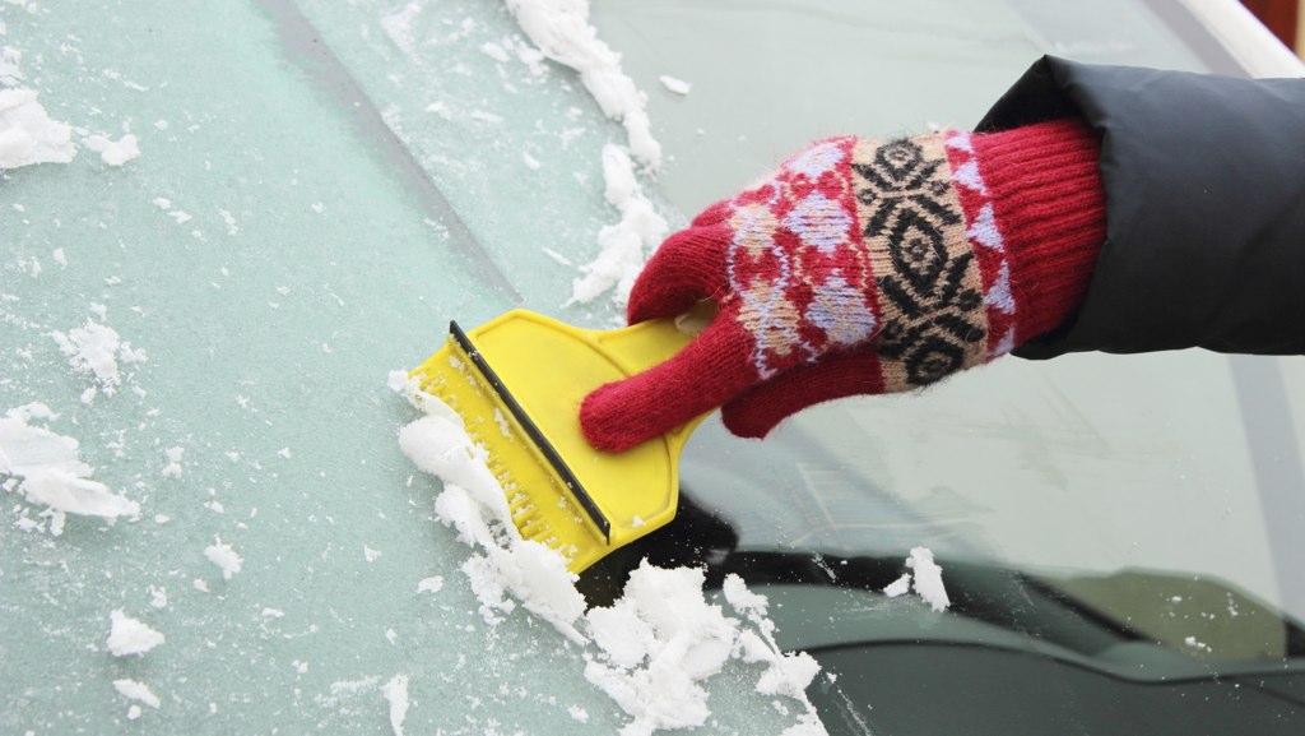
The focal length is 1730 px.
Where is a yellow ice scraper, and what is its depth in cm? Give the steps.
Position in the image: (546, 433)
Opposite edges: (483, 325), (642, 535)
Apparent size = √((642 - 483)² + (535 - 325)²) = 263 px
True size ≈ 10.2 cm
Distance from the camera = focal length × true size / apparent size = 1730 × 10.2 / 263 = 67.1 cm
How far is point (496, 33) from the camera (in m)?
0.849
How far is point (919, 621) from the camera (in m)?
0.702
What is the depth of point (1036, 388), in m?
0.792
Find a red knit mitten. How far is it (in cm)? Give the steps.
Position in the image: (863, 276)
Opposite edges: (581, 410), (1097, 177)
Apparent size = √((1097 - 581)² + (410 - 177)²) = 566 px
True size ≈ 21.0 cm
Distance from the camera = focal length × true size / apparent size = 1730 × 21.0 / 566 = 64.2 cm
